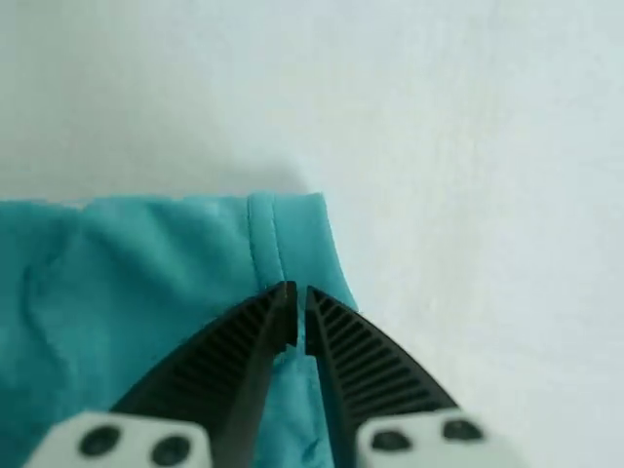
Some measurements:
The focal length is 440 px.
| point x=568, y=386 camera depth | 7.1 in |
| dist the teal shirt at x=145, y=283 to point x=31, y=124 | 3.0 in |
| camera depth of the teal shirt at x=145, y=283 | 5.8 in |
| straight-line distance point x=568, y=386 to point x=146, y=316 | 6.6 in |
